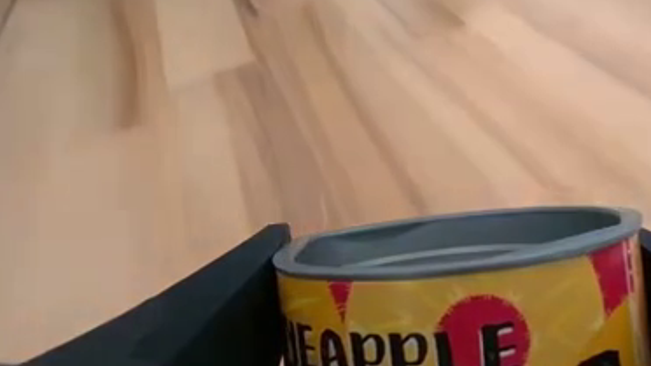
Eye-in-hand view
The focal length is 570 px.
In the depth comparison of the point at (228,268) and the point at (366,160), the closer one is the point at (228,268).
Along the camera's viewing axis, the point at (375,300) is 75 mm out.
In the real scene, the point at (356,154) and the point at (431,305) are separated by 142 mm, point to point.
